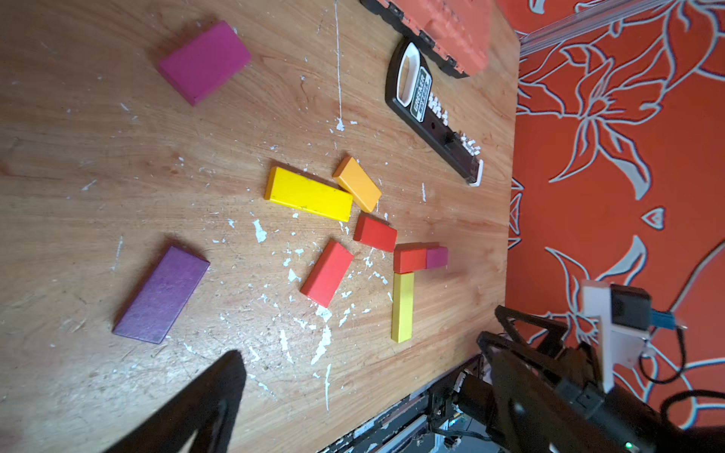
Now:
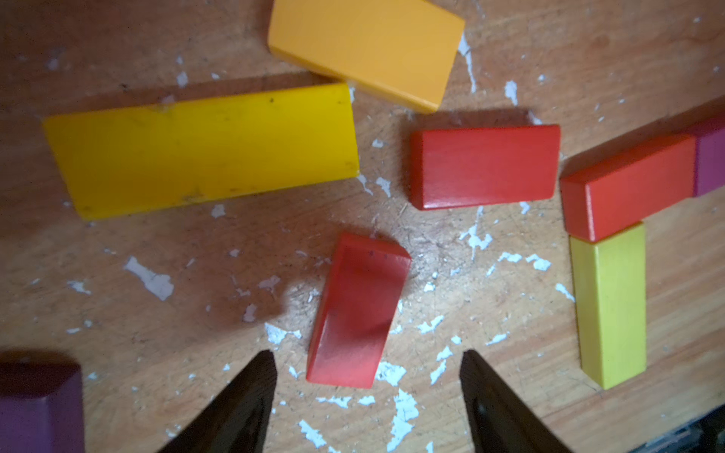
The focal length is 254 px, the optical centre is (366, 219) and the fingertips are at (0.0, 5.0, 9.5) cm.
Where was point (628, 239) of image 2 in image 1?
[409, 276]
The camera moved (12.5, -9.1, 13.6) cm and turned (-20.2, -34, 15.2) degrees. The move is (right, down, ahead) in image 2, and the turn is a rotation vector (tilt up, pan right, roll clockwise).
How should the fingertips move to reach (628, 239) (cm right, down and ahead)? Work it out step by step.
Same point in image 1: (409, 276)
Lens distortion: small, but non-square pixels can throw off triangulation
Estimated depth: about 12.2 cm
Right of the camera = (x - centre x) * depth / focal length = (628 - 366) * 12.2 / 254 = 12.6 cm
Down from the camera = (y - centre y) * depth / focal length = (239 - 219) * 12.2 / 254 = 1.0 cm
From the fingertips = (right, down, depth) - fingertips = (12.6, 1.0, 12.2) - (0.0, 5.0, 9.5) = (12.6, -4.0, 2.7) cm
Would the fingertips close on that exact spot? no
